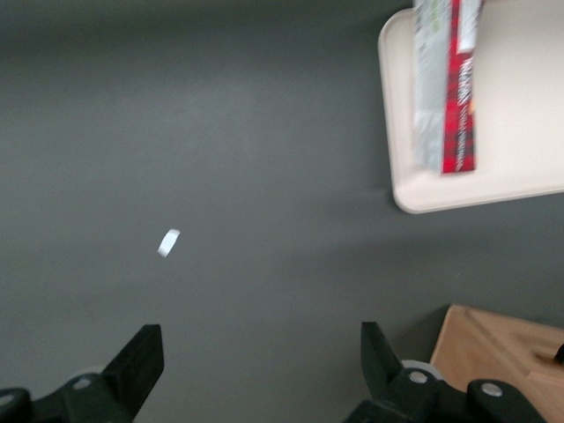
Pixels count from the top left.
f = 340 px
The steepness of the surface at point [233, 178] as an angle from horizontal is 0 deg.
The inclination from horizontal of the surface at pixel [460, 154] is 14 deg.
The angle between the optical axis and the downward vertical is 12 deg.
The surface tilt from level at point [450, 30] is 87 deg.
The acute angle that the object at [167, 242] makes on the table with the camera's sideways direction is 61 deg.
